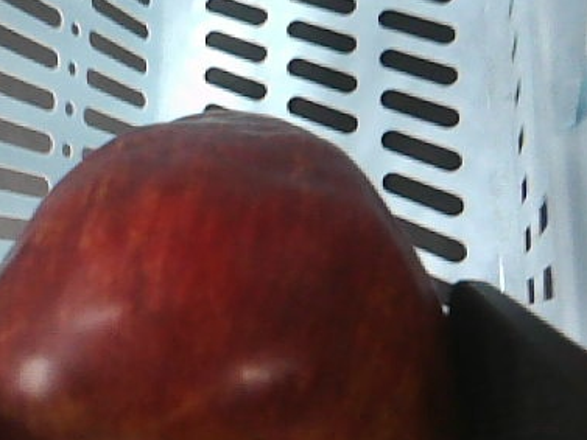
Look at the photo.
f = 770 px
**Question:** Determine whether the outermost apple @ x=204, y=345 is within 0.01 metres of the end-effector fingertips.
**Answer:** No.

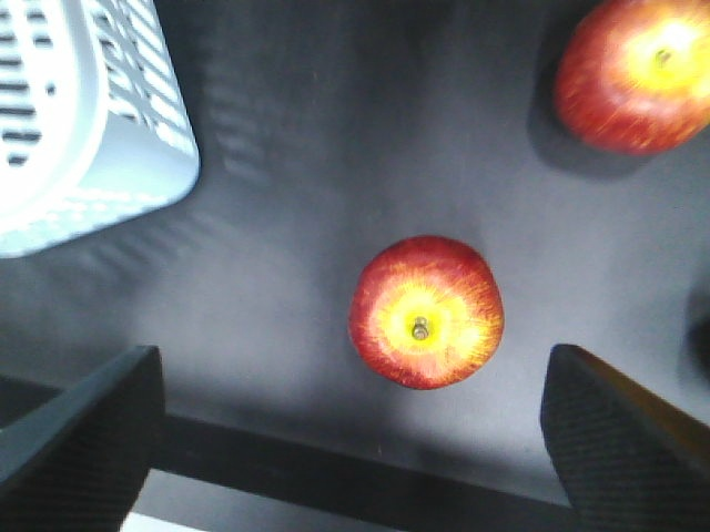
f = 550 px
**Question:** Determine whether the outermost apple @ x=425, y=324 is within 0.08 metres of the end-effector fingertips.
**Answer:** No.

